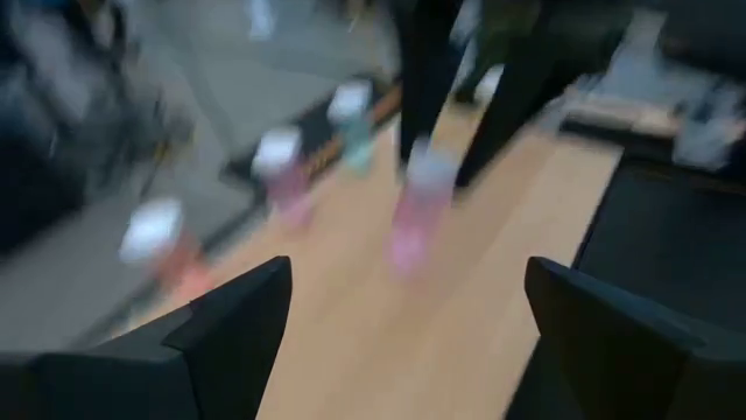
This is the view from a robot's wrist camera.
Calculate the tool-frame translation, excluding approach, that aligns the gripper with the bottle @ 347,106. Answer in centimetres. 3.2 centimetres to the left; 3.4 centimetres up.
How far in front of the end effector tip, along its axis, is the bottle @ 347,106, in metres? 0.195 metres.
